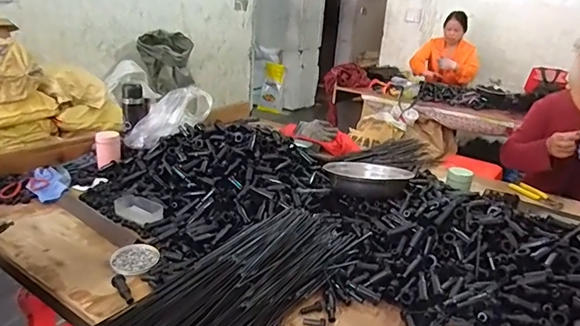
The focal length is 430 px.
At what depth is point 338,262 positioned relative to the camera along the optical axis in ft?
2.686

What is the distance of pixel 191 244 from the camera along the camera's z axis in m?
0.876

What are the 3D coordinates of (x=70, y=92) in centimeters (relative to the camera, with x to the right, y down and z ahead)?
(-108.7, -34.7, 212.2)

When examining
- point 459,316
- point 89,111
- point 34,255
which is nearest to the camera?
point 459,316

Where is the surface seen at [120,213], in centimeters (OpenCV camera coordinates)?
(-39.7, 11.9, 100.6)

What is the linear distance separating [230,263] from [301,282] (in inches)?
5.31

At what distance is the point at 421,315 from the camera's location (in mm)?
726

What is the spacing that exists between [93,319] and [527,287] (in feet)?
2.337

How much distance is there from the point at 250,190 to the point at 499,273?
1.815 ft

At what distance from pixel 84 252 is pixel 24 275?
4.25 inches

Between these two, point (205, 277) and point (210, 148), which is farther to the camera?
point (210, 148)

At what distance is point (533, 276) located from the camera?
2.360 ft

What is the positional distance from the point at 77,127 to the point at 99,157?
1105 mm

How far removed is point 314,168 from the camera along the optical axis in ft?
3.763

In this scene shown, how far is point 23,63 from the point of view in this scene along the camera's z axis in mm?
1901

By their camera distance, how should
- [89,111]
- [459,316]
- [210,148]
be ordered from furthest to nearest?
[89,111] > [210,148] > [459,316]

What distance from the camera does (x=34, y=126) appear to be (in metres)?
2.036

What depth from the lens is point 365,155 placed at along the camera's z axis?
4.373 ft

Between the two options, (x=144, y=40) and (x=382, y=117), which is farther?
(x=144, y=40)

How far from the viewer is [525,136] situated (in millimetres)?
1373

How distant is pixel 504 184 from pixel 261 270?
0.900m

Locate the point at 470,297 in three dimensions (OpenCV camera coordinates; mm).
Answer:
(301, 224, 714)
